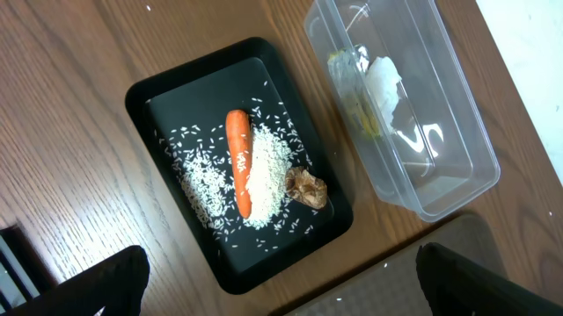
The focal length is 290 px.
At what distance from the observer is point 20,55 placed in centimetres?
32.4

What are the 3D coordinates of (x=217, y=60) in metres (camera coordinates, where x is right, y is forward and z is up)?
(-0.084, 0.362, 0.125)

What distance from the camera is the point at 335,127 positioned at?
413 mm

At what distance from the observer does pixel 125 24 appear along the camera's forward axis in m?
0.35

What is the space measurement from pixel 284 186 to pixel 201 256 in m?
0.14

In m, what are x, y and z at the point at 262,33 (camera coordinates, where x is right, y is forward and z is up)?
(-0.029, 0.392, 0.172)

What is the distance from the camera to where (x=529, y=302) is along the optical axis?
0.06 meters

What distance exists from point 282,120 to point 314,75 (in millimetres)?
83

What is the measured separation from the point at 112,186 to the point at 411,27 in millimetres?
436

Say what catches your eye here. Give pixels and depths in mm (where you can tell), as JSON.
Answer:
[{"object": "black tray", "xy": [142, 97], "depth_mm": 343}, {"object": "clear tub", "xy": [457, 176]}, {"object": "carrot", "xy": [238, 167], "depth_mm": 355}]

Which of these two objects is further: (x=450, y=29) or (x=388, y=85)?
(x=450, y=29)

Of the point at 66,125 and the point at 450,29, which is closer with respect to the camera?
the point at 66,125

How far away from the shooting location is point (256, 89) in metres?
0.39

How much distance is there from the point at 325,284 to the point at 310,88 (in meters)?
0.28

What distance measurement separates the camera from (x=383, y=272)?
0.42m

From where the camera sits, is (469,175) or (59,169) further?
(469,175)

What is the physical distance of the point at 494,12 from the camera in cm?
46.4

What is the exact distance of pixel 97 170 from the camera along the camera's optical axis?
33.8cm
